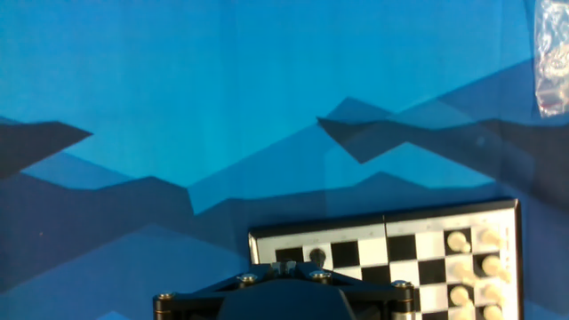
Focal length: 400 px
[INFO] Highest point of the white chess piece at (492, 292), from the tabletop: 15 millimetres
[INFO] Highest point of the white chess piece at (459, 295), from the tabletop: 16 millimetres
